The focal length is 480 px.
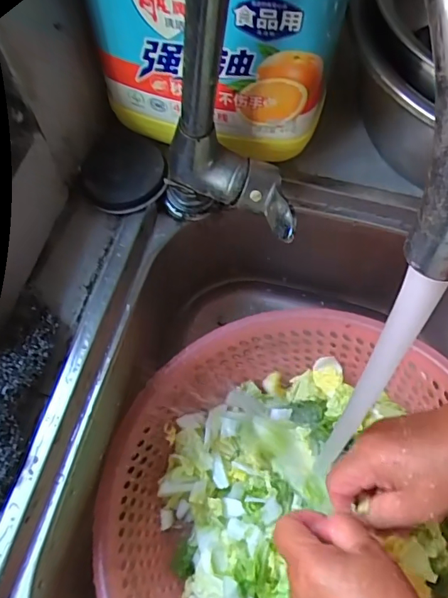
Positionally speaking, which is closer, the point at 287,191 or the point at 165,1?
the point at 165,1

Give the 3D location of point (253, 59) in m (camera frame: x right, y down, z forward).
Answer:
(0.021, -0.174, 0.349)

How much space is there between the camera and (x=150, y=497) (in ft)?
1.517

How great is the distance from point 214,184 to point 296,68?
0.106m

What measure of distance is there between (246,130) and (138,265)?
15.0cm

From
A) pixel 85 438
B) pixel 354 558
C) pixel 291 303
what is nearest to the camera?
pixel 354 558

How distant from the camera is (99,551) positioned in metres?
0.394

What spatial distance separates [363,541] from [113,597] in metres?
0.208

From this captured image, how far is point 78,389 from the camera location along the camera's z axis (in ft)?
1.231

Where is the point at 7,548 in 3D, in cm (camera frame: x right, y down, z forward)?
(-14.8, 17.0, 32.7)

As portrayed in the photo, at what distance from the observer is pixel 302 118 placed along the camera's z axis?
0.399m

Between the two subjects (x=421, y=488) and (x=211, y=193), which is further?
(x=211, y=193)

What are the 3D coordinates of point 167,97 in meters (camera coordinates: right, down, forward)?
(-0.047, -0.168, 0.400)

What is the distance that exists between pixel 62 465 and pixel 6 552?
0.064 metres

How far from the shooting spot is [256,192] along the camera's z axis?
1.285ft

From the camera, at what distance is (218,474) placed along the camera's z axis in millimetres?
477

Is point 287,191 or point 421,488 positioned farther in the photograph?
point 287,191

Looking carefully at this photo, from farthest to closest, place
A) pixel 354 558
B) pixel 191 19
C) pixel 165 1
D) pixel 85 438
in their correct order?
pixel 85 438
pixel 165 1
pixel 354 558
pixel 191 19

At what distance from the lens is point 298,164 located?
463 millimetres

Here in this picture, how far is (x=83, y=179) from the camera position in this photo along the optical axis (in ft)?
1.470

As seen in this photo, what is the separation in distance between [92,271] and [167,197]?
98 millimetres

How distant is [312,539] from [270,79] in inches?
12.82

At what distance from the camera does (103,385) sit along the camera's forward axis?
15.71 inches
